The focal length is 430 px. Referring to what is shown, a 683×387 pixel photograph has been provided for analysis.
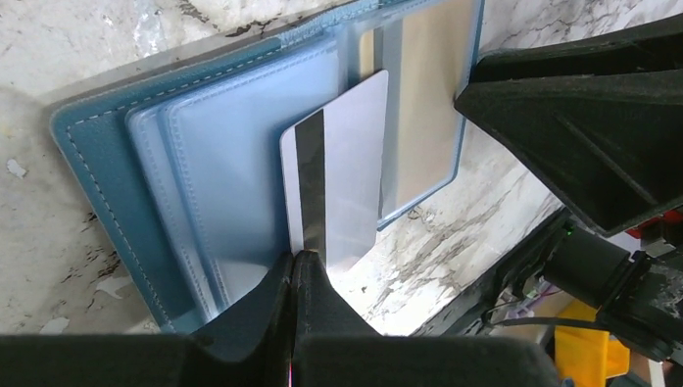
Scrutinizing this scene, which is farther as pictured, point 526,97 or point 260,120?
point 526,97

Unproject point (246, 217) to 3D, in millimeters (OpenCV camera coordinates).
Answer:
(-30, 8, 130)

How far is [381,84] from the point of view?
147 millimetres

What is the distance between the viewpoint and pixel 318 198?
0.146 m

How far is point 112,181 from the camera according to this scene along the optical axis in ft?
0.327

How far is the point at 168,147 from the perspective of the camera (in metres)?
0.103

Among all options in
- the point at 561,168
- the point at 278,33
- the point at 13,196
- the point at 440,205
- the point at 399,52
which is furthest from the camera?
the point at 440,205

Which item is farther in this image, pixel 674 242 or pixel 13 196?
pixel 674 242

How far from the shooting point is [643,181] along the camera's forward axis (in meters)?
0.158

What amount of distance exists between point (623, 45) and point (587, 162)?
43mm

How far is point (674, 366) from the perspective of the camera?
37.6 cm

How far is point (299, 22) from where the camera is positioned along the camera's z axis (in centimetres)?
12.2

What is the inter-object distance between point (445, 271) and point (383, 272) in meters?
0.079

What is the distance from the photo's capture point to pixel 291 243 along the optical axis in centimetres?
14.5

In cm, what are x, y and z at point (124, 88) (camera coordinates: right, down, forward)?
(-4.9, -2.4, 9.4)

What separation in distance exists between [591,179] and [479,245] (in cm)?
15.0

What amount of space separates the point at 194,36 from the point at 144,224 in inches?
1.97

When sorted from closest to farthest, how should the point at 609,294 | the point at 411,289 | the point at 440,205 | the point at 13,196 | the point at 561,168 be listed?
the point at 13,196 → the point at 561,168 → the point at 440,205 → the point at 411,289 → the point at 609,294

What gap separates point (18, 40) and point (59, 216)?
41 millimetres

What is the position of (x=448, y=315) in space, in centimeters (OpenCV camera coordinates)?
(8.6, 9.9, 34.4)

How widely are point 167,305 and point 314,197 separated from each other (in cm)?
5.8

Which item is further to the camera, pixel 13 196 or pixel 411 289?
pixel 411 289

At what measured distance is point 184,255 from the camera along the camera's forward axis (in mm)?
121
